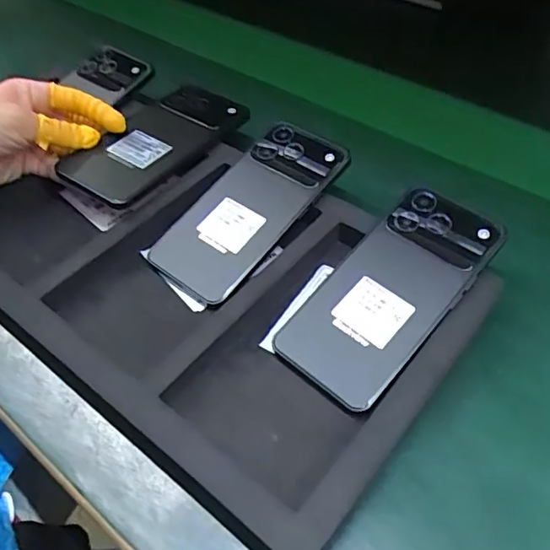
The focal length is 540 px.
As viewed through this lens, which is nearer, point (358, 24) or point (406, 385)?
point (406, 385)

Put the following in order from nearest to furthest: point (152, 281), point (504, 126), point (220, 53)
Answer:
1. point (152, 281)
2. point (504, 126)
3. point (220, 53)

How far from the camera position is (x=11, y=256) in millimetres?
392

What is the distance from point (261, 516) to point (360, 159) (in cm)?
32.2

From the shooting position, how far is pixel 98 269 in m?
0.391

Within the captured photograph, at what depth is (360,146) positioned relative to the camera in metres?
0.484

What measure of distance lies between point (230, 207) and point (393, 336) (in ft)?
0.509

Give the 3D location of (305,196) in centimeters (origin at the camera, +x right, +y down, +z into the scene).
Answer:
(2.3, -5.8, 39.7)

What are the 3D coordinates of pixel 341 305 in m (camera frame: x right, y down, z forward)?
(0.042, 0.020, 0.340)

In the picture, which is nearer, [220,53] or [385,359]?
[385,359]

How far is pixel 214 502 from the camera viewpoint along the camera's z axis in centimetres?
27.5

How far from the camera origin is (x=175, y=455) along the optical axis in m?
0.283

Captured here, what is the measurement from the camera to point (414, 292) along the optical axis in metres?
0.336

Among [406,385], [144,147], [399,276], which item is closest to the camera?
[406,385]

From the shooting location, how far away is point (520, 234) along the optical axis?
1.304 feet

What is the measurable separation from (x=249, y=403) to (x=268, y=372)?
2.6 cm

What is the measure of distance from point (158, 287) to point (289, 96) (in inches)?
10.33

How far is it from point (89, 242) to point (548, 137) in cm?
40.2

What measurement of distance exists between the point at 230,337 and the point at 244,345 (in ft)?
0.033

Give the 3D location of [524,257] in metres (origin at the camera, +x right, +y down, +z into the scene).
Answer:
(0.180, -0.012, 0.387)

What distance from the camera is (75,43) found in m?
0.560

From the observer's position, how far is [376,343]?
328 millimetres

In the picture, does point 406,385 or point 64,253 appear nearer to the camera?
point 406,385
